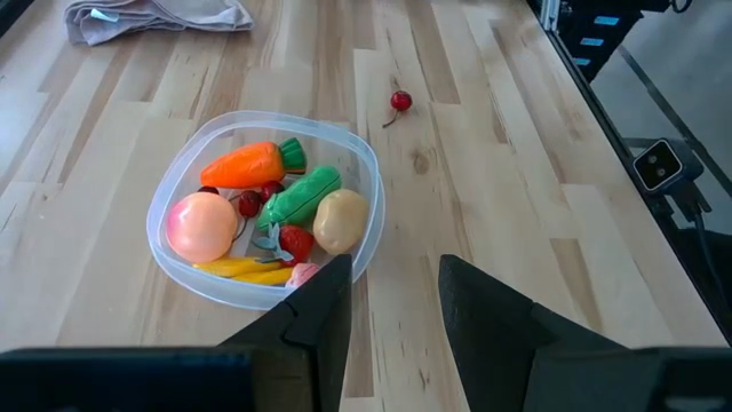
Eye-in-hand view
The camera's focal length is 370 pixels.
> Nearer to camera: the spot at (695, 121), or the peach-pink fruit located at (201, 224)? Answer in JSON.
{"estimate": "peach-pink fruit located at (201, 224)"}
> Nearer to camera: the orange carrot located at (244, 164), or the spot at (429, 126)? Answer in JSON.
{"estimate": "orange carrot located at (244, 164)"}
> Nearer to camera: the green pepper located at (300, 196), or the spot at (434, 380)? Answer in JSON.
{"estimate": "spot at (434, 380)"}
> Nearer to camera: the spot at (695, 61), or the tupperware located at (265, 206)? Answer in JSON.
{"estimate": "tupperware located at (265, 206)"}
